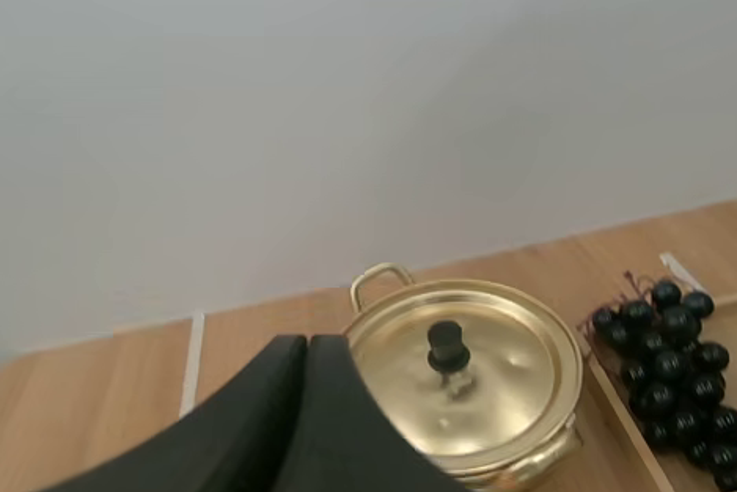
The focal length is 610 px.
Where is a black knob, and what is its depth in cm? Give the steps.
Location: (450, 354)
Edges: (448, 321), (448, 371)
Size in the image = 371 - 321 = 50 px
Physical size ≈ 3.1 cm
Depth = focal length × physical size / size in the image = 610 × 3.1 / 50 = 37.8 cm
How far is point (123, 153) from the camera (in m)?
0.51
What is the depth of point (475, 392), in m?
0.36
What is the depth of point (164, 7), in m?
0.45
